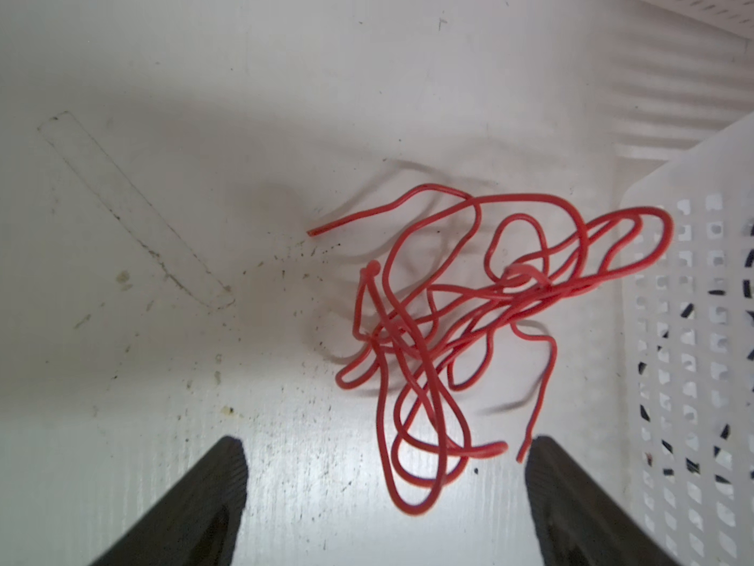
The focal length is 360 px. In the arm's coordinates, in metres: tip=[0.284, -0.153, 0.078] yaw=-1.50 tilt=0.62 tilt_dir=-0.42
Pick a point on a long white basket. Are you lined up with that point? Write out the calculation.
Long white basket: at (744, 377)
Spot straight below the gripper: (334, 387)
Gap right in the picture ≈ 0.138 m
Gap up in the picture ≈ 0.010 m
Picture right, in the arm's axes = (cos(yaw), sin(yaw)) = (cos(-1.50), sin(-1.50)) = (0.071, -0.997)
Picture up, in the arm's axes = (-sin(yaw), cos(yaw)) = (0.997, 0.071)
Move = gap right * picture right + gap up * picture up = 0.138 * (0.071, -0.997) + 0.010 * (0.997, 0.071) = (0.020, -0.137) m
New position = tip + move = (0.284, -0.153) + (0.020, -0.137) = (0.304, -0.290) m
Length of the move = sqrt(0.020^2 + (-0.137)^2) = 0.138 m
Lined up (within 0.02 m)? 0.138 >= 0.02, so no
